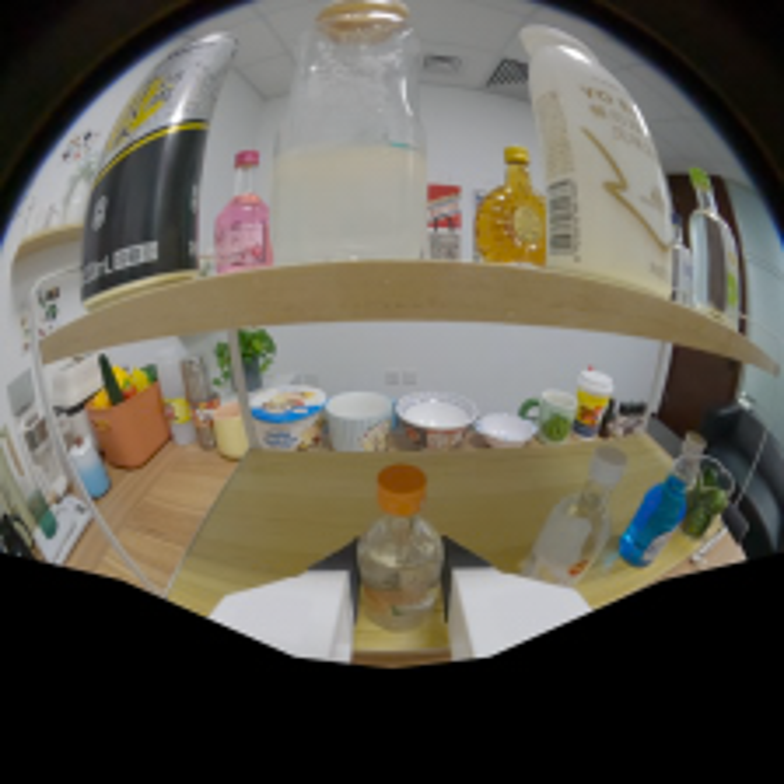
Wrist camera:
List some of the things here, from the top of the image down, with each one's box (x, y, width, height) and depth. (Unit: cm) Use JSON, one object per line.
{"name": "clear glass bottle", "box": [476, 147, 70, 119], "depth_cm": 15.6}
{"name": "pink bottle", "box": [214, 150, 59, 123], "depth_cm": 15.9}
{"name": "green potted plant", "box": [214, 329, 62, 63], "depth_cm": 121.4}
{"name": "white bottle", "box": [154, 350, 42, 94], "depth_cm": 49.2}
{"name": "green and white mug", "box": [518, 388, 60, 56], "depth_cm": 55.3}
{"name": "white bowl", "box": [396, 392, 84, 56], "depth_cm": 57.5}
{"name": "white bowl", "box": [326, 392, 66, 60], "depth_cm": 49.4}
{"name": "white bowl", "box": [476, 413, 63, 35], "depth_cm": 59.3}
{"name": "clear glass bottle", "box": [522, 444, 104, 140], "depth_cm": 11.5}

